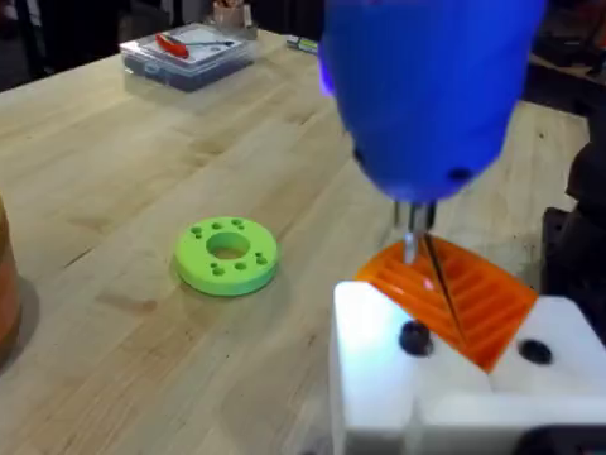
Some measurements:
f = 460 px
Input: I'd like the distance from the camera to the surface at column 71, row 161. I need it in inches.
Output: 20.1 in
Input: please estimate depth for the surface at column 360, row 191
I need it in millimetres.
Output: 536 mm
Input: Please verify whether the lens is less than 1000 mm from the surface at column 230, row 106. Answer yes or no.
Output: yes
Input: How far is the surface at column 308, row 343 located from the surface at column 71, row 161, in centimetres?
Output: 34.3 cm
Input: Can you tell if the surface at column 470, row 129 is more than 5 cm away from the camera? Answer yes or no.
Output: yes
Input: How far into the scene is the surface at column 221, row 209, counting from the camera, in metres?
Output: 0.476 m
